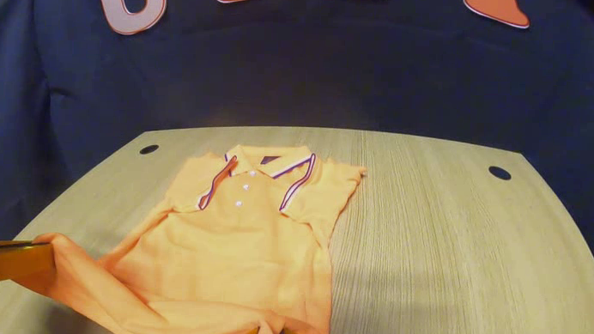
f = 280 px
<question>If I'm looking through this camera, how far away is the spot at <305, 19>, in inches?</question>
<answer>19.8 inches</answer>
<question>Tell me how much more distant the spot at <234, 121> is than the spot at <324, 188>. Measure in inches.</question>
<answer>12.1 inches</answer>
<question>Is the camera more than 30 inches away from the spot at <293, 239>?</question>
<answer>Nope</answer>
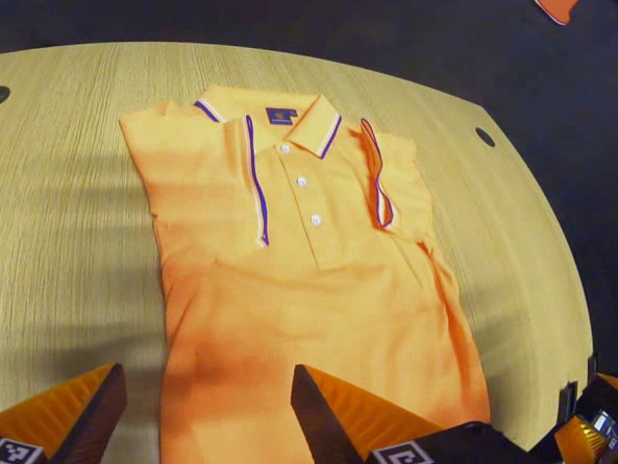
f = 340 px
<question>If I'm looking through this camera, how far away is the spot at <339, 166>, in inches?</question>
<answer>14.4 inches</answer>
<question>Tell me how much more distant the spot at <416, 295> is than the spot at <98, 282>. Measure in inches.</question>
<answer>4.2 inches</answer>
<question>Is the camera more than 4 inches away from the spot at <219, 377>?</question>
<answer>Yep</answer>
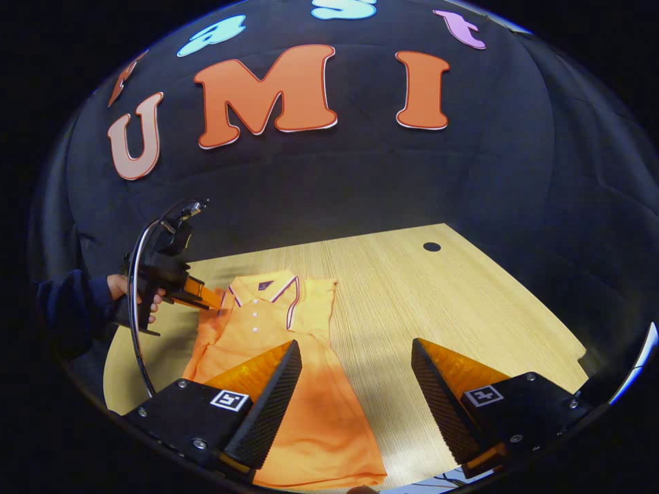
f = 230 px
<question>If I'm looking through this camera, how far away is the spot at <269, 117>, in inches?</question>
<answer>16.3 inches</answer>
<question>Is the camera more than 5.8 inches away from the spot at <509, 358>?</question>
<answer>Yep</answer>
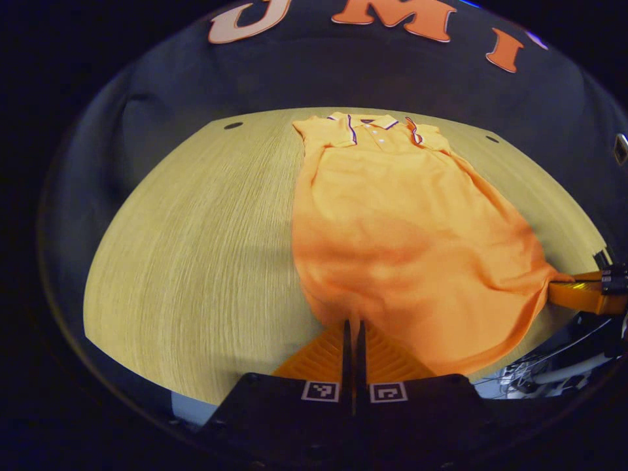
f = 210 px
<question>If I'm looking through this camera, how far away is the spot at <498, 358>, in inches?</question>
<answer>3.6 inches</answer>
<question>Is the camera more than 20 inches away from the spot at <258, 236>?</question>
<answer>Nope</answer>
